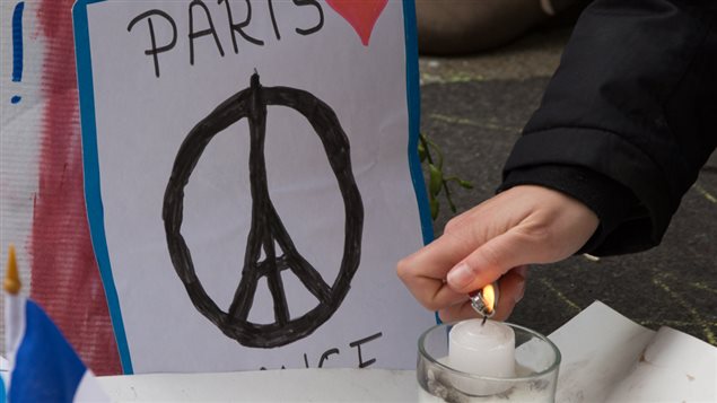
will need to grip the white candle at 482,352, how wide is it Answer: 4.0 cm
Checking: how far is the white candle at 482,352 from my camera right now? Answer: 100.4 cm
